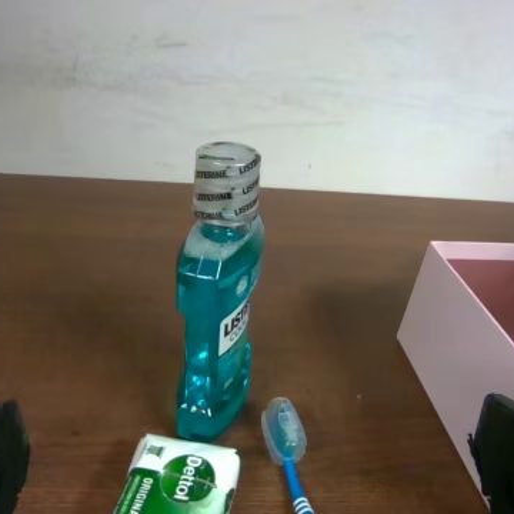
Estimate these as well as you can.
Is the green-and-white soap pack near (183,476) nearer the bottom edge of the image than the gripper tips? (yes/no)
Yes.
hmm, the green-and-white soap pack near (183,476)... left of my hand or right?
Left.
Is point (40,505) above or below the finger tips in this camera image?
Below.
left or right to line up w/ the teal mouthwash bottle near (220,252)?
Left.
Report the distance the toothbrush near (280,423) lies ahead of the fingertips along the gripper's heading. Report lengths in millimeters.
About 135 millimeters.
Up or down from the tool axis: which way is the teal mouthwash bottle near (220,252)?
Down.
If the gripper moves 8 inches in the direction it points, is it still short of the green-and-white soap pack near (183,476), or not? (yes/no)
No.
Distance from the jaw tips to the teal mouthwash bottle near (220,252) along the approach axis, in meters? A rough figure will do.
About 0.13 meters.
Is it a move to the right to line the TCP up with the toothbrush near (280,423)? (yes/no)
Yes.
